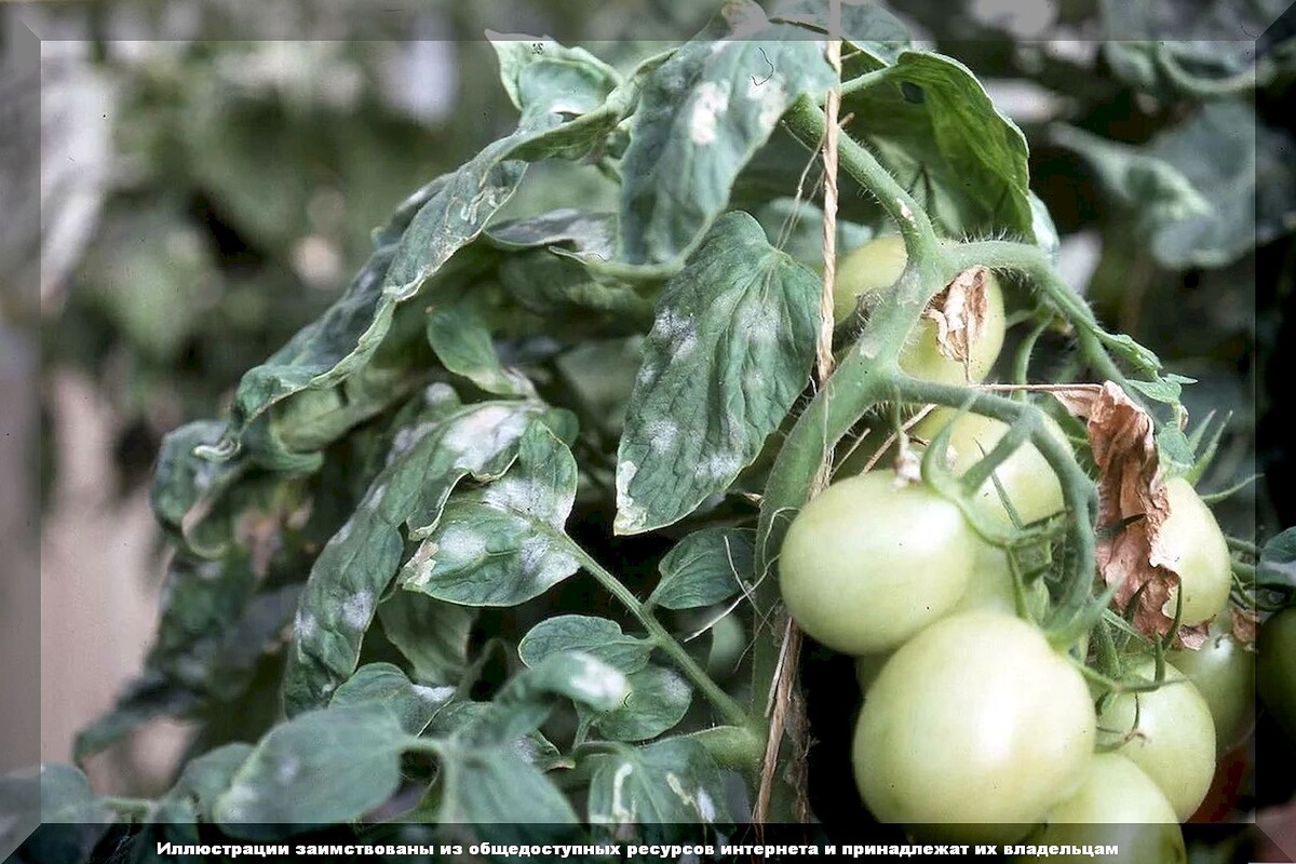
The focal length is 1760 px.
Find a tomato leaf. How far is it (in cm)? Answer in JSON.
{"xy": [713, 374], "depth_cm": 48.5}
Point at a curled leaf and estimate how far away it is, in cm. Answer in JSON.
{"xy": [1130, 508], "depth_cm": 46.8}
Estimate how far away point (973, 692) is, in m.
0.409
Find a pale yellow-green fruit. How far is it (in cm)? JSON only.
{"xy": [875, 563], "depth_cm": 41.8}
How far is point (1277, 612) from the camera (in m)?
0.513
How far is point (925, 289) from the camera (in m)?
0.473
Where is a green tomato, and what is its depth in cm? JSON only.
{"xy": [973, 731], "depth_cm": 40.7}
